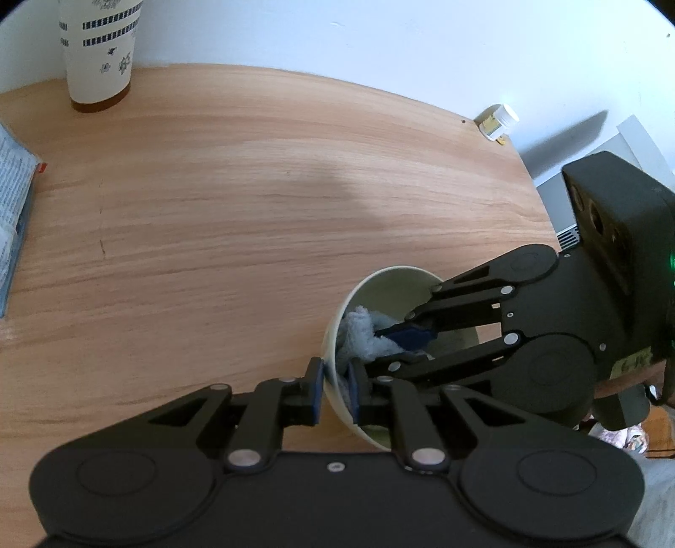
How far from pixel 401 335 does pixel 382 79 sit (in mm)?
349

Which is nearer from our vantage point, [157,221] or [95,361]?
[95,361]

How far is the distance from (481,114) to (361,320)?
0.49 meters

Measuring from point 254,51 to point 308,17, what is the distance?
0.230 ft

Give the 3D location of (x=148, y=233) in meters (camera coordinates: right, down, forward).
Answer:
(-0.131, -0.038, 0.192)

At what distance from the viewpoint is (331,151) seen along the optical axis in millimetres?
289

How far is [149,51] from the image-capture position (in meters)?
0.21

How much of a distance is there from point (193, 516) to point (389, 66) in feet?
1.45

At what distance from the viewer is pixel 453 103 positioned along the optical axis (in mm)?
416

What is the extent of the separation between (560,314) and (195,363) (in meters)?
0.21

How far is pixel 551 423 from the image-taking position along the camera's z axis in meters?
0.06

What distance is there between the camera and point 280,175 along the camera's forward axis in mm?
255

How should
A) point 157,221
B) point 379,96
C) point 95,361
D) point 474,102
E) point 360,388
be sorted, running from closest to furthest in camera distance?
point 360,388 < point 95,361 < point 157,221 < point 379,96 < point 474,102

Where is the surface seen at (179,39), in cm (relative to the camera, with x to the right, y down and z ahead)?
(-15.7, -25.2, 21.6)

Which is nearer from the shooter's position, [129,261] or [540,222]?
[129,261]

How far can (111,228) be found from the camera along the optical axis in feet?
0.59

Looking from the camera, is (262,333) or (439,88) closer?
(262,333)

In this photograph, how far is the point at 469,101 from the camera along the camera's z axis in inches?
16.22

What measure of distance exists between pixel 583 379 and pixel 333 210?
22.5 cm

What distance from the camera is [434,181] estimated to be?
344 mm

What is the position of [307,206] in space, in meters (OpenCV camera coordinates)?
(-0.023, -0.068, 0.256)

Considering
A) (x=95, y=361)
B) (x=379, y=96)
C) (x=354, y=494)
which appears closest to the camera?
(x=354, y=494)

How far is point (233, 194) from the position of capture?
230 mm
